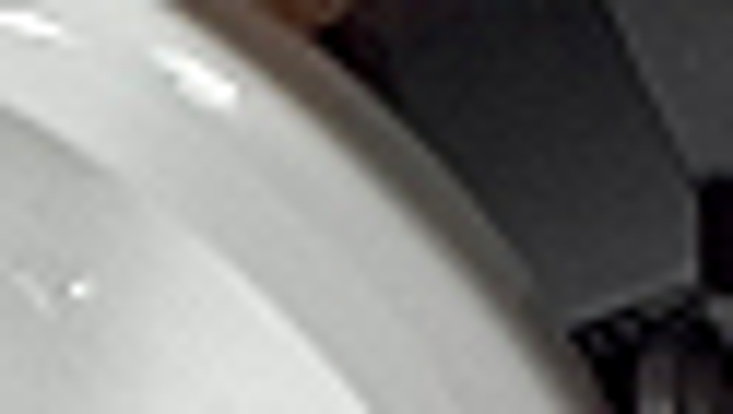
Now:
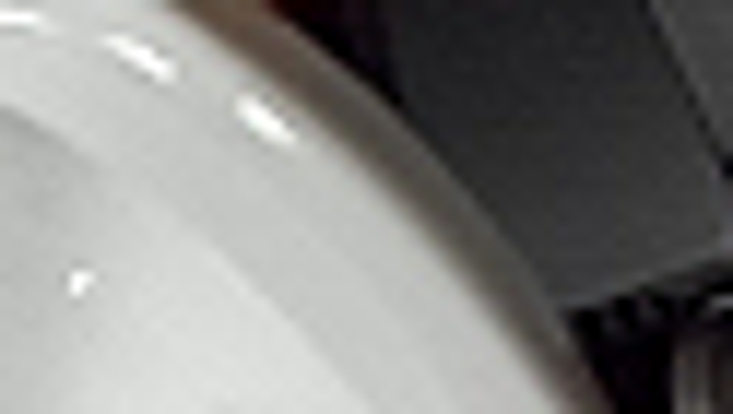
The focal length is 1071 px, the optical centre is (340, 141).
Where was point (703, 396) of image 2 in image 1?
[666, 399]
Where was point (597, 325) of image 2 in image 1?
[588, 343]
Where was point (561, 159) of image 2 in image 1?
[550, 187]
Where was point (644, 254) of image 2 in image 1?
[625, 275]
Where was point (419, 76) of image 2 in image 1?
[422, 111]
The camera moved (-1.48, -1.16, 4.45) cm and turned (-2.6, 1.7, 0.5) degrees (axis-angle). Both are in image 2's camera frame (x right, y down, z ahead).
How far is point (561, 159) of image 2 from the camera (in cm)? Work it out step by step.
Match in image 1: (550, 187)
Lens distortion: small
Without the rotation = (550, 187) rotated by (2.6, -1.7, -0.5) degrees = (517, 137)
Disparity in x = 517 - 561 = -44 px
Pixels from centre = 517 - 340 = 177 px
Depth = (focal length * move right - pixels from centre * move ahead) / disparity = (1071 * (-1.48) - 177 * 4.45) / (-44) = (-1585.08 - 787.65) / (-44) = -2372.73 / (-44) = 53.9 cm
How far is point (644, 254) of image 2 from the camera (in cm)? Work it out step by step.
Match in image 1: (625, 275)
Lens distortion: small
Without the rotation = (625, 275) rotated by (2.6, -1.7, -0.5) degrees = (591, 223)
Disparity in x = 591 - 644 = -53 px
Pixels from centre = 591 - 340 = 251 px
Depth = (focal length * move right - pixels from centre * move ahead) / disparity = (1071 * (-1.48) - 251 * 4.45) / (-53) = (-1585.08 - 1116.95) / (-53) = -2702.03 / (-53) = 51.0 cm
